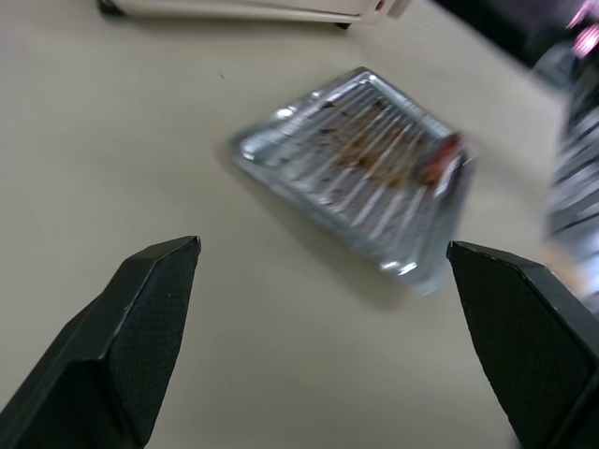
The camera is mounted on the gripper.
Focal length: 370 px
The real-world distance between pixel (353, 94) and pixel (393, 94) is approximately 5.1 centimetres.
